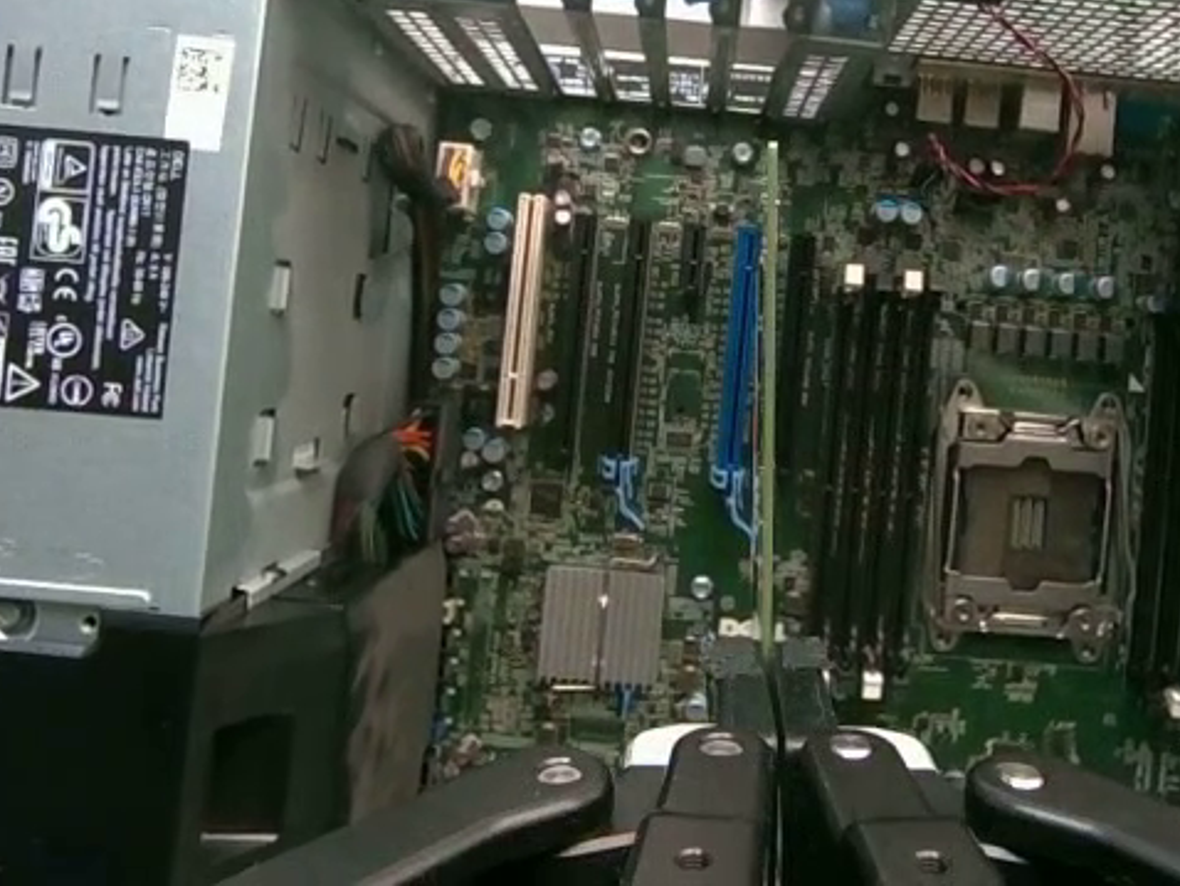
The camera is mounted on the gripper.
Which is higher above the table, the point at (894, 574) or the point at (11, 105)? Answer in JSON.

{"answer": "point at (11, 105)"}

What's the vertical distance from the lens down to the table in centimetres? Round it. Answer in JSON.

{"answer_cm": 37}

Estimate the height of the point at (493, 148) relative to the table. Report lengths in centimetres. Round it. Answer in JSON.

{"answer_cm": 0}

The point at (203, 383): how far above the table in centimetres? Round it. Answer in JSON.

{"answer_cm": 14}

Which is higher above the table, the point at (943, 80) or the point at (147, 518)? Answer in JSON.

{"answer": "point at (147, 518)"}

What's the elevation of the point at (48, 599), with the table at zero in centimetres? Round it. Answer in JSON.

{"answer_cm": 14}

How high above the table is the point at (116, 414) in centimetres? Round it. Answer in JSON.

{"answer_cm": 14}

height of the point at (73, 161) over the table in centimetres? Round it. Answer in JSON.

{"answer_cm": 15}

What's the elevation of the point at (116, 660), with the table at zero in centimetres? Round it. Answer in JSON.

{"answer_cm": 14}

